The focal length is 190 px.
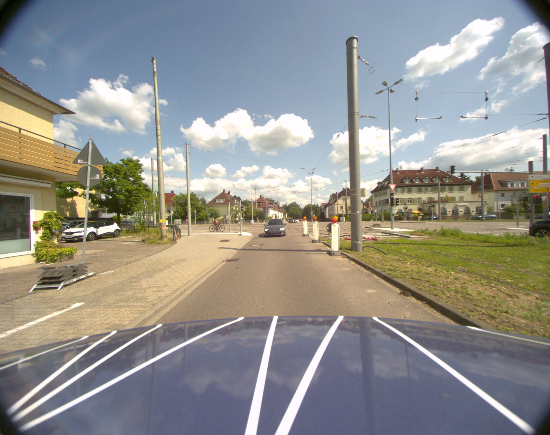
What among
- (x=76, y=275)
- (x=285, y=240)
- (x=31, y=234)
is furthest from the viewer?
(x=285, y=240)

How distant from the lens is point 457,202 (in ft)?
170

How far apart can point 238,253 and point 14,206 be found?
8267mm

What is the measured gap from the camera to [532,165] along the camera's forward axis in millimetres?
17935

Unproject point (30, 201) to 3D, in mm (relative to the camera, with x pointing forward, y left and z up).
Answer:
(7245, 9202, 678)

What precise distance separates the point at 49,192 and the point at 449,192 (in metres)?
77.2

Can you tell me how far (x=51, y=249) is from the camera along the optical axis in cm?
771

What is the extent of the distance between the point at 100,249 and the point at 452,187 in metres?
76.9

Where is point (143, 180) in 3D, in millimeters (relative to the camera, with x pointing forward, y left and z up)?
(24081, 16587, 4888)

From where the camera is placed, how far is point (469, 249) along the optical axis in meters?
8.79

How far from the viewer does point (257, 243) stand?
13.3 meters

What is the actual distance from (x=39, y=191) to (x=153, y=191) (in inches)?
560

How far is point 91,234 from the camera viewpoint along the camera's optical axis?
49.7ft

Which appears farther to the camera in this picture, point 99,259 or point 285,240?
point 285,240

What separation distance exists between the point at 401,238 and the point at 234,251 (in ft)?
36.1

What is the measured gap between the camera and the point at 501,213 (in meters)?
53.3

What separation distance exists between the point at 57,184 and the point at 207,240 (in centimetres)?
832

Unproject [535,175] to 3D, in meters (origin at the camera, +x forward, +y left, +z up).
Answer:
(17.73, -23.81, 4.02)

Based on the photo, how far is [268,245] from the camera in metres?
11.6

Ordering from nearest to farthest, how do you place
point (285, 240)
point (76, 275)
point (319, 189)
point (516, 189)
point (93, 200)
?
point (76, 275), point (285, 240), point (93, 200), point (319, 189), point (516, 189)

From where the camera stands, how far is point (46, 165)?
22.6 feet

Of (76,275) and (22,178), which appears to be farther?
(22,178)

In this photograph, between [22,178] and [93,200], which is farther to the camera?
[93,200]
